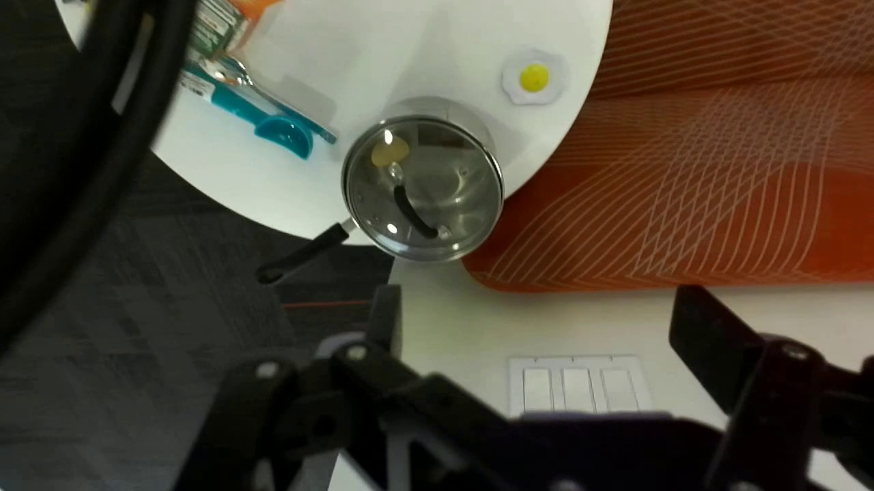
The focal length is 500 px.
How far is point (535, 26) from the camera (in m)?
0.461
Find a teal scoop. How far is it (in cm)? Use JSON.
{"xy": [287, 134], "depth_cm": 54.3}
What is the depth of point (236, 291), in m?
1.902
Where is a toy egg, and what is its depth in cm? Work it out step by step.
Position in the image: (534, 78)
Opposite edges: (502, 77), (566, 77)
Size in the image = 566 - 502 = 64 px
Actual size ≈ 6.1 cm
Depth = focal length · actual size / size in the image = 500 · 6.1 / 64 = 47.7 cm
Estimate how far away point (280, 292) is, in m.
1.897
